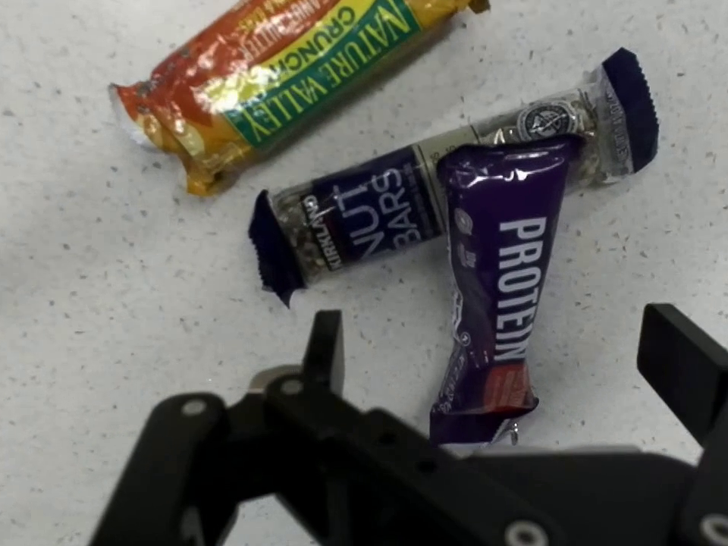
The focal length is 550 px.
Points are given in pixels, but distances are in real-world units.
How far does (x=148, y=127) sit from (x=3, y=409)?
15.4 centimetres

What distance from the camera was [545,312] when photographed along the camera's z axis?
240 mm

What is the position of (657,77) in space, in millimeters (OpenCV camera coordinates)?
(109, -73, 201)

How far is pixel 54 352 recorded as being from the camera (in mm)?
240

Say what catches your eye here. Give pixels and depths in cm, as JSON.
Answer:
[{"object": "purple bar", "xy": [508, 250], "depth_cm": 18.7}]

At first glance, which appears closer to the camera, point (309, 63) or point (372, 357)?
point (309, 63)

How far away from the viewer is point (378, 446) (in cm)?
8.9

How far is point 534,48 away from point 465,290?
0.300 ft

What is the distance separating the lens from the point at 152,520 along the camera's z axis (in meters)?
0.080

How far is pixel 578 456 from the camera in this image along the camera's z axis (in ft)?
0.300

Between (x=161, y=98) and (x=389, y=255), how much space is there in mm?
101

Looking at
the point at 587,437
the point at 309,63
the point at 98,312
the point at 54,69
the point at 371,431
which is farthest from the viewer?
the point at 587,437

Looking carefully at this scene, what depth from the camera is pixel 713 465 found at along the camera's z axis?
7.8 cm

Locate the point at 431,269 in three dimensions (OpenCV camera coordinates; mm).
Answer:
(28, -1, 230)

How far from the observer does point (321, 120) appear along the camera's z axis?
0.205 meters

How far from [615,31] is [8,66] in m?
0.213

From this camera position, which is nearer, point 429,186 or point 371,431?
point 371,431

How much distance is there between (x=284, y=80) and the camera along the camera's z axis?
0.174m
